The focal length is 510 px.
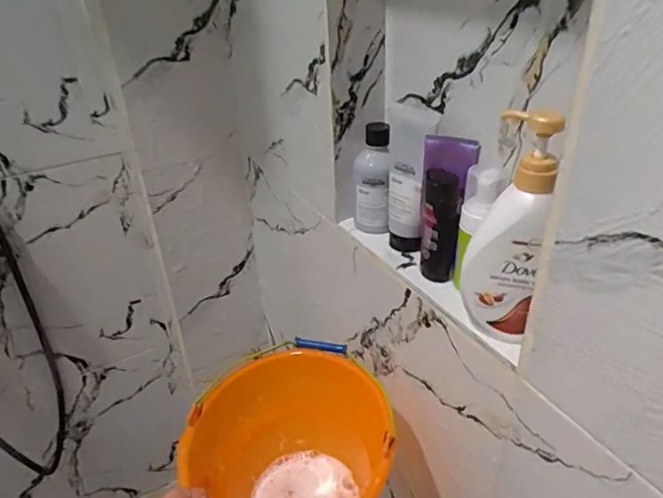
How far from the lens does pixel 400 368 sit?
2.268ft

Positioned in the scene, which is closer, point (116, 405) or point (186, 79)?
point (186, 79)

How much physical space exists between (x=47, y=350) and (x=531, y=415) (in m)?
1.062

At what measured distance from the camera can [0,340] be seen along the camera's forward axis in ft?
3.502

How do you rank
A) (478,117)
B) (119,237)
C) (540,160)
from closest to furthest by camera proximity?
(540,160), (478,117), (119,237)

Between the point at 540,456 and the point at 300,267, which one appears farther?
the point at 300,267

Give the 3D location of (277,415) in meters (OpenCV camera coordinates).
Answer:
(-0.075, 0.233, 0.709)

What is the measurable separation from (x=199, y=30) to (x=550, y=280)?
2.482 ft

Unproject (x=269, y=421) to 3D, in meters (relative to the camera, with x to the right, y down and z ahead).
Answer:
(-0.087, 0.242, 0.712)

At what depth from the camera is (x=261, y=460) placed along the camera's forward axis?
0.712 m

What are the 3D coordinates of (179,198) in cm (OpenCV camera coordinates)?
(-29.7, -9.8, 99.4)

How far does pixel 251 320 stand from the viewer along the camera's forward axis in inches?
49.89

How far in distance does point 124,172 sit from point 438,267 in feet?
2.388

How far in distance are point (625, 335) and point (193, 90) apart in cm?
81.6

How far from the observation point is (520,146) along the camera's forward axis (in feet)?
1.652

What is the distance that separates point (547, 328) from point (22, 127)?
3.096ft

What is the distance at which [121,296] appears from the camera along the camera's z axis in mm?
1158

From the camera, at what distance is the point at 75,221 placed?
103.1 centimetres

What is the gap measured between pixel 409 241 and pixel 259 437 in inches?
13.68

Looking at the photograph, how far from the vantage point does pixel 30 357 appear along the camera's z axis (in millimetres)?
1121

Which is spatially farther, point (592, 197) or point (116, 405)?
point (116, 405)

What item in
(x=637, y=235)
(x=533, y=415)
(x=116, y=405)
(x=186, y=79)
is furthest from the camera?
(x=116, y=405)

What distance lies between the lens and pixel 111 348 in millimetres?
1210
